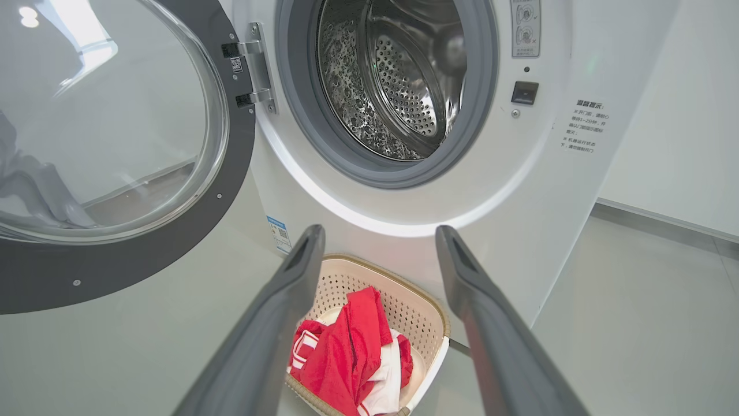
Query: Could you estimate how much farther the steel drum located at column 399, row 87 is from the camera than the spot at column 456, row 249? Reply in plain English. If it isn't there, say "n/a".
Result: It's 61.1 cm farther away.
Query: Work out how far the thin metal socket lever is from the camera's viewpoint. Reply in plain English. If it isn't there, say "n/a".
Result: n/a
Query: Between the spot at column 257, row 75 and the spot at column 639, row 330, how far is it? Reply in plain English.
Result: Best guess: 83.6 cm.
